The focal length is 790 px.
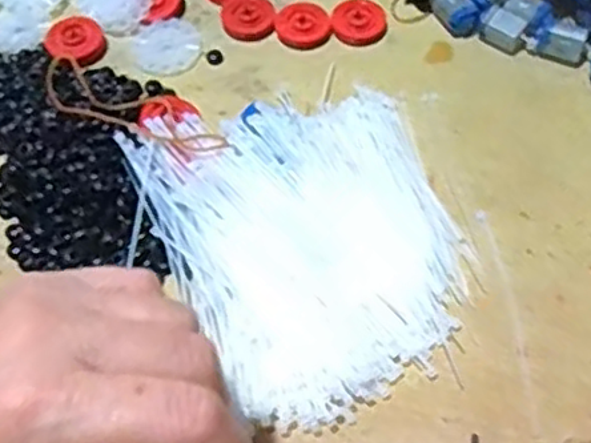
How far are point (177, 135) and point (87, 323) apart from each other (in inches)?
7.91

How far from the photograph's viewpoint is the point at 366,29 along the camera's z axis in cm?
46.6

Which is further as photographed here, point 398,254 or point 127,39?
point 127,39

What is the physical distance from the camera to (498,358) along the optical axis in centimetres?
35.8

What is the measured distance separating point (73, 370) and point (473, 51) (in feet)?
1.09

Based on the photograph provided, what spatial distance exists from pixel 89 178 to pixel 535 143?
0.24 meters

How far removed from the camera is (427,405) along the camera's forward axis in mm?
347

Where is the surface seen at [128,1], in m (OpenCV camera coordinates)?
(-0.099, -0.131, 0.475)

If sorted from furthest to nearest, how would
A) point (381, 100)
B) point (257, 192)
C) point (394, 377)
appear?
1. point (381, 100)
2. point (257, 192)
3. point (394, 377)

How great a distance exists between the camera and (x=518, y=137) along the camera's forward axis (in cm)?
42.8

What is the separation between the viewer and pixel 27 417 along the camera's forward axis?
0.20m

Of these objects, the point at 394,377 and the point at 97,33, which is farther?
the point at 97,33

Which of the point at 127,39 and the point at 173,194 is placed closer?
the point at 173,194

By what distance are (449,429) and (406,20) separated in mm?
253

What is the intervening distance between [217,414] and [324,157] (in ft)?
0.70

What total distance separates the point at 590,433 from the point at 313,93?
22.8cm

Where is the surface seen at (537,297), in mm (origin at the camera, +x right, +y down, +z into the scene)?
(117, 37, 375)

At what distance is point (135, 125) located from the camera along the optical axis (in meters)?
0.42

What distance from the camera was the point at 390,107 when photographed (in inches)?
17.26

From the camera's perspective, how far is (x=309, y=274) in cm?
37.4

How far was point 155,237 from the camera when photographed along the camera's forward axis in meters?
0.39

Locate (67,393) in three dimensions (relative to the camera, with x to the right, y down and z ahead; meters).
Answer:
(-0.060, 0.045, 0.209)

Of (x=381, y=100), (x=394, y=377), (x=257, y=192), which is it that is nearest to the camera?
(x=394, y=377)
